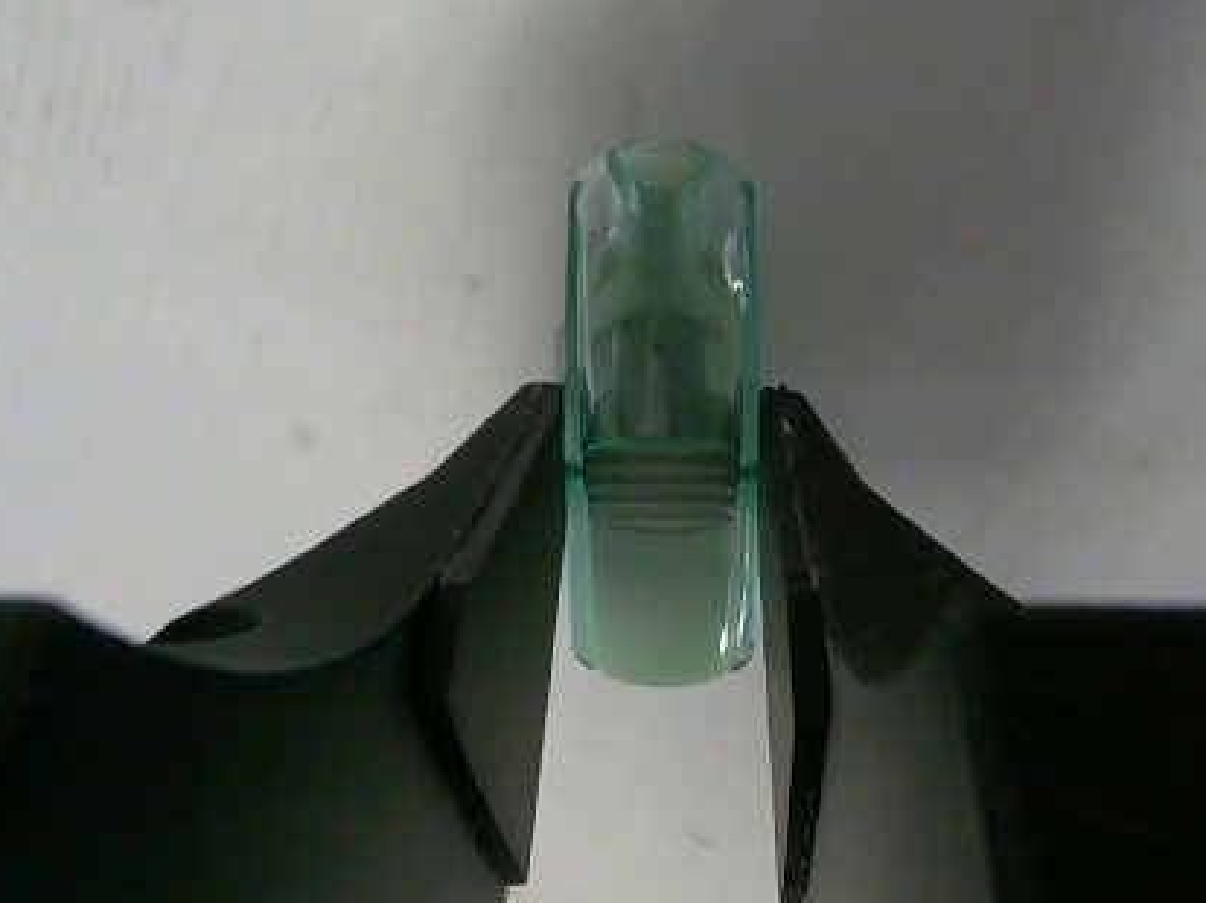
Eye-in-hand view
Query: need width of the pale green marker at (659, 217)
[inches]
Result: 0.9 inches
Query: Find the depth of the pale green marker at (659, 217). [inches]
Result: 4.8 inches
